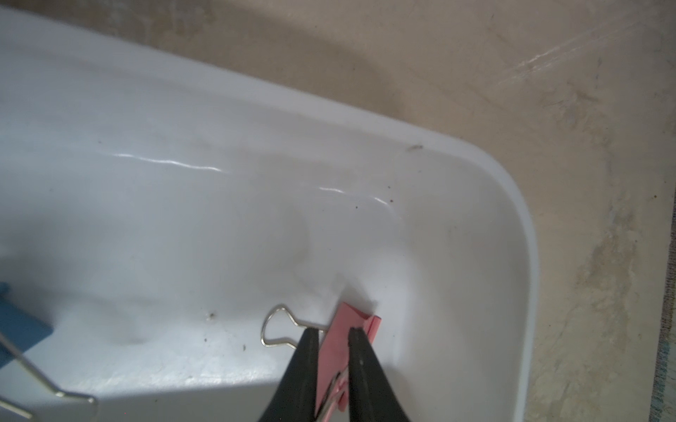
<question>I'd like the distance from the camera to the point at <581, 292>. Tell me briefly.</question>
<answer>Close to 21.8 cm.</answer>
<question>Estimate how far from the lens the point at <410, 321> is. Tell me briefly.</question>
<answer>Roughly 15.2 cm from the viewpoint.</answer>
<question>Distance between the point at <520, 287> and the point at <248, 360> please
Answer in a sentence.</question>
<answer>I'd say 13.0 cm.</answer>
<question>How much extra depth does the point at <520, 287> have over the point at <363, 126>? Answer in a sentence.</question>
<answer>I'd say 3.0 cm.</answer>
